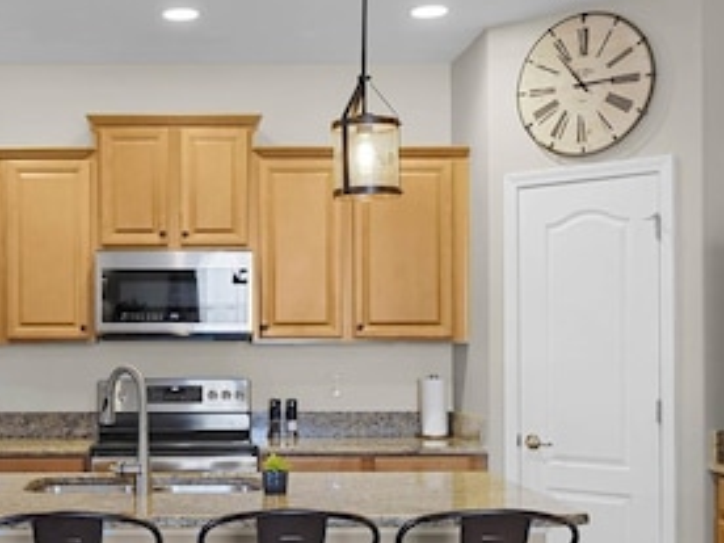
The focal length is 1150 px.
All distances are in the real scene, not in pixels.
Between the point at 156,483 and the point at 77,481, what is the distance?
1.27 ft

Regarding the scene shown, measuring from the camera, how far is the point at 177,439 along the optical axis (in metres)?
5.60

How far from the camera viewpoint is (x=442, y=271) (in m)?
5.69

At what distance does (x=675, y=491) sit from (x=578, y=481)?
1.43 ft

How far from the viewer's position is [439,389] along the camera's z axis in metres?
5.74

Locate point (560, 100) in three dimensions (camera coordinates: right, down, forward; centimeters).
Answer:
(83, -72, 521)

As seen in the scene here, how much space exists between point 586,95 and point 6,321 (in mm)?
2826

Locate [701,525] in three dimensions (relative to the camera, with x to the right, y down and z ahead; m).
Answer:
(1.32, 1.01, 4.69)

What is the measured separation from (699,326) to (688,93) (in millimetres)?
928

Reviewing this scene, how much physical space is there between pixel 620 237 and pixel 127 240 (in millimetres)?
2216

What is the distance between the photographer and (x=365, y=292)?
18.5ft

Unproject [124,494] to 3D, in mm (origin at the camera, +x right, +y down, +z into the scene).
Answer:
(-712, 671, 3361)

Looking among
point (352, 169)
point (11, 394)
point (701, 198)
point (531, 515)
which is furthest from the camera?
point (11, 394)

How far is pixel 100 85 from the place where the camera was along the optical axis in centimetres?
584

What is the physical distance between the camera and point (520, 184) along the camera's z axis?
530 cm

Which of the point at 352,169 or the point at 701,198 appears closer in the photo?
the point at 352,169

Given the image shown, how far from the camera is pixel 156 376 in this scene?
18.9 ft

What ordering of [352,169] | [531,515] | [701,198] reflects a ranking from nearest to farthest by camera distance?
[531,515]
[352,169]
[701,198]

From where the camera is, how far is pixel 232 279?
5.49 meters

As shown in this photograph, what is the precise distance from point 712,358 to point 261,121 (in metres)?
2.44

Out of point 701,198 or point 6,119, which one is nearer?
point 701,198

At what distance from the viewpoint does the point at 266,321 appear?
5.58 metres
